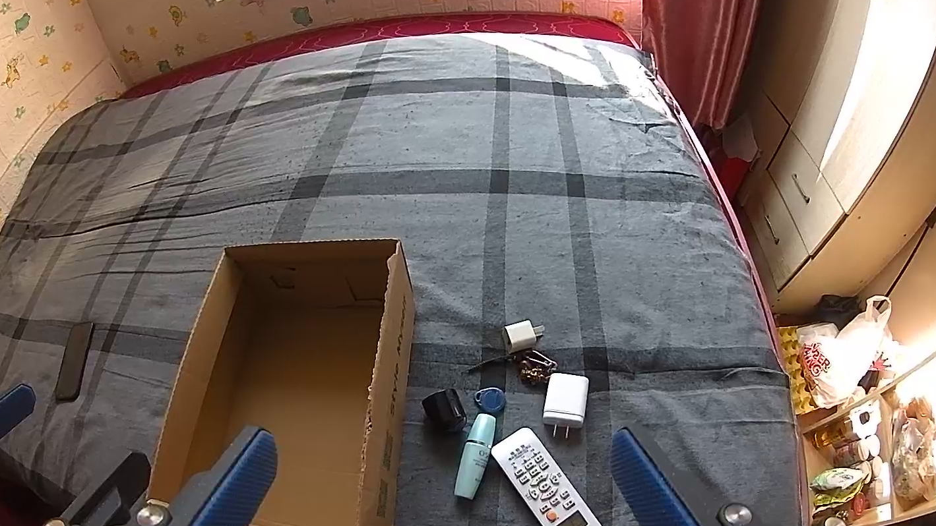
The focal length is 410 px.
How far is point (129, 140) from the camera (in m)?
0.829
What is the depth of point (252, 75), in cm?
86.5
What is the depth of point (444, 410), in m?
0.389
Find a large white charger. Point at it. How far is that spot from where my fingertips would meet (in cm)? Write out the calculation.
Where the fingertips would meet: pixel (450, 423), depth ≈ 12.9 cm
Large white charger: pixel (564, 399), depth ≈ 39.3 cm
Forward = object depth - fingertip depth = 39.3 - 12.9 = 26.4 cm
Right of the fingertips ≈ 11.8 cm
Down from the fingertips ≈ 5.2 cm
Straight-line distance = sqrt(forward^2 + right^2 + down^2) = sqrt(26.4^2 + 11.8^2 + 5.2^2) = 29.4 cm
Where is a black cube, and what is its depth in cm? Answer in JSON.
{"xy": [446, 410], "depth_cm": 38.9}
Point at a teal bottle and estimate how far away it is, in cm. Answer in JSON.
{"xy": [475, 456], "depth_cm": 37.2}
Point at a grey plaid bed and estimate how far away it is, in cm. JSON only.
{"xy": [520, 171], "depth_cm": 59.5}
